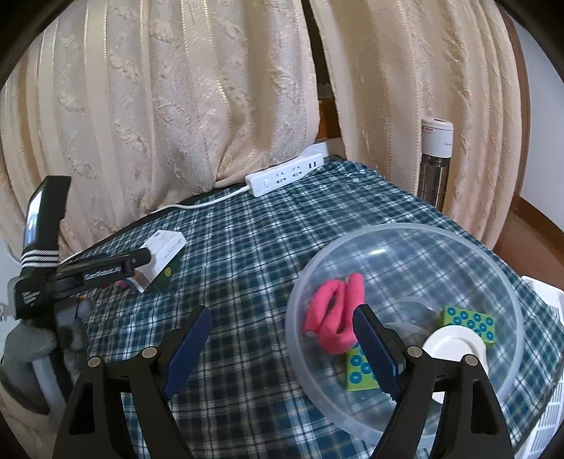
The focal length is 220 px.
measured depth of the spot at 440,180 ... 49 cm
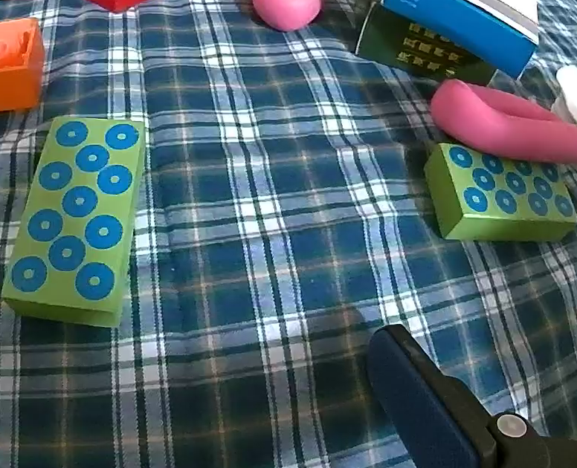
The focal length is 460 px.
measured depth of the spot at 44,340 ... 10 cm
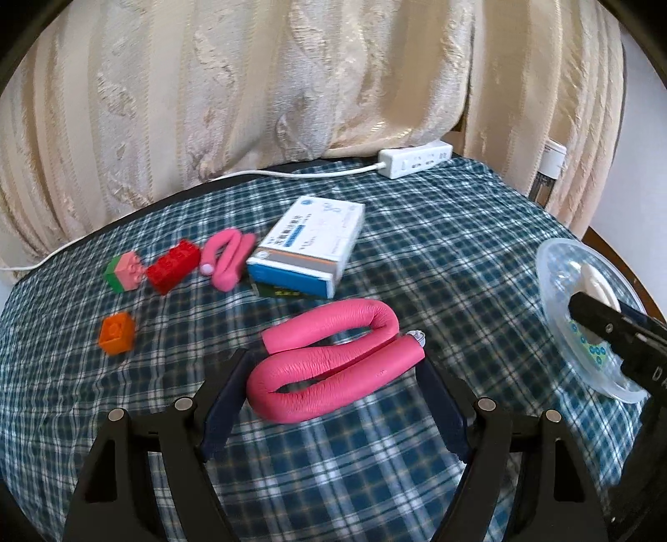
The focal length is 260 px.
measured depth of the spot at 173,268 ... 22 cm
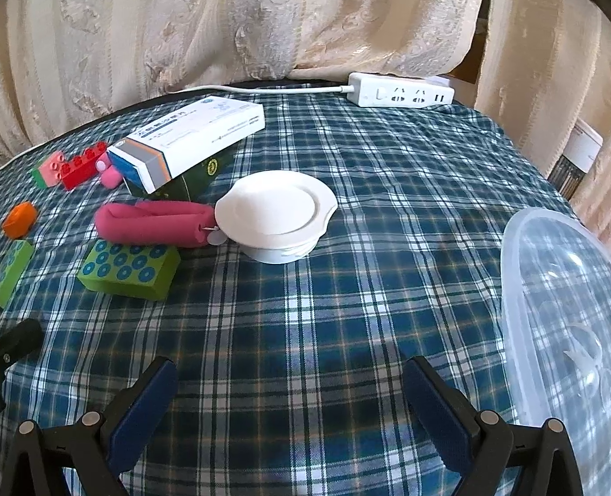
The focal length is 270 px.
measured depth of the spot at 394,391 ... 10 cm
